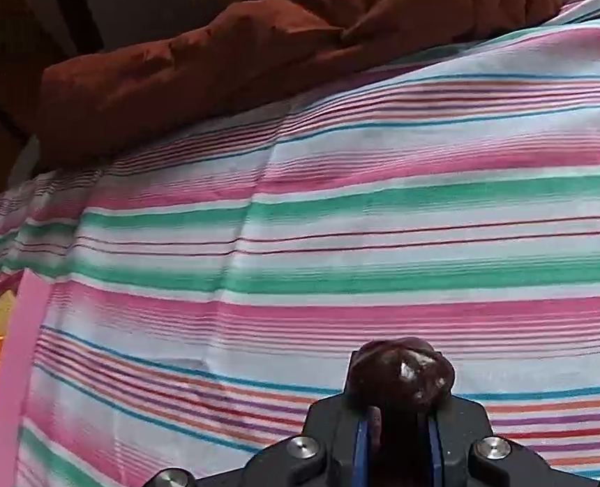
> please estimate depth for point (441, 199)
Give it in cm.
19.6 cm.
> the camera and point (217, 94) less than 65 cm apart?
Yes.
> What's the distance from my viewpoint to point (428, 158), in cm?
21.1 cm.
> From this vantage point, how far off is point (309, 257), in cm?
21.5 cm.
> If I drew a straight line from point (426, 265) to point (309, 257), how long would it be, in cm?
6.0 cm.
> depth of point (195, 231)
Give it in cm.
26.9 cm.
